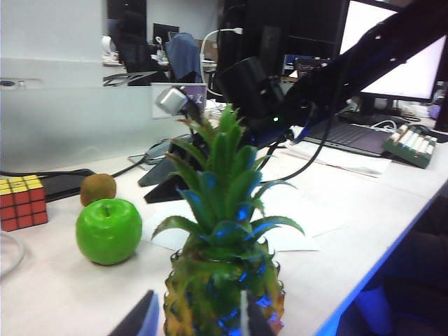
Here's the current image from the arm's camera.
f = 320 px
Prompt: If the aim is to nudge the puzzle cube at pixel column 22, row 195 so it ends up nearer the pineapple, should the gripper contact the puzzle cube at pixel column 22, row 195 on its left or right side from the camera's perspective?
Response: left

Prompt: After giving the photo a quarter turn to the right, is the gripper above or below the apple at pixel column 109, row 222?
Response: below

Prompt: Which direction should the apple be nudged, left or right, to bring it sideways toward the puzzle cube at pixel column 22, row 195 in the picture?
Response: left

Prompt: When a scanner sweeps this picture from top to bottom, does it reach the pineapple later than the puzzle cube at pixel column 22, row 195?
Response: yes

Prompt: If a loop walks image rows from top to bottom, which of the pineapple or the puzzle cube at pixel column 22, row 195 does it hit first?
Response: the puzzle cube

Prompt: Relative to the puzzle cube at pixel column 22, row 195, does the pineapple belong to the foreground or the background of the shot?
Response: the foreground

